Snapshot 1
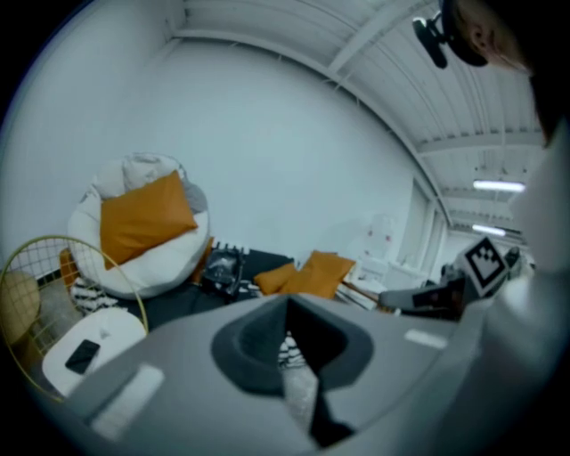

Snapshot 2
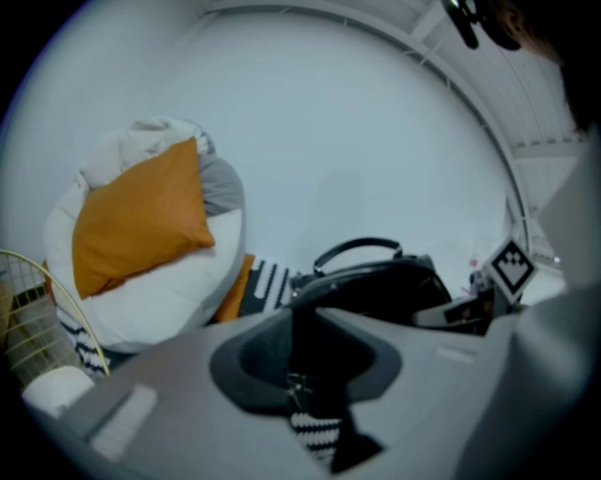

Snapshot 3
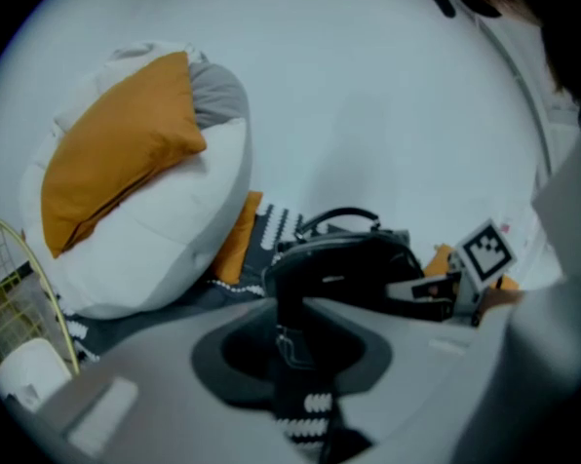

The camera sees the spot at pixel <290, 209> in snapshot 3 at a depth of 610 mm.
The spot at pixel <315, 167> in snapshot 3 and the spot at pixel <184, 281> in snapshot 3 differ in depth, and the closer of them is the spot at pixel <184, 281> in snapshot 3.
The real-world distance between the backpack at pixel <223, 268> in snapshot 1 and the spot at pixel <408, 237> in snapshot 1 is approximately 2944 mm.
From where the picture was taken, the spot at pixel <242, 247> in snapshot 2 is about 404 mm away.
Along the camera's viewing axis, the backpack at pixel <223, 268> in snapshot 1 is 816 mm out.
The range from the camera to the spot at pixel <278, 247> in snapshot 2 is 698 mm.
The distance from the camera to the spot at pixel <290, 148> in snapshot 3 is 508 mm.
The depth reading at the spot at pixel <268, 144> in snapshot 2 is 586 mm.
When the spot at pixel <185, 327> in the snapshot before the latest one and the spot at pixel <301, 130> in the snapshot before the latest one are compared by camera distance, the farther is the spot at pixel <301, 130> in the snapshot before the latest one.
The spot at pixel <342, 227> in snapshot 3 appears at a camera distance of 640 mm.
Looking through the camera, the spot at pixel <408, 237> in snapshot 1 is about 1985 mm away.
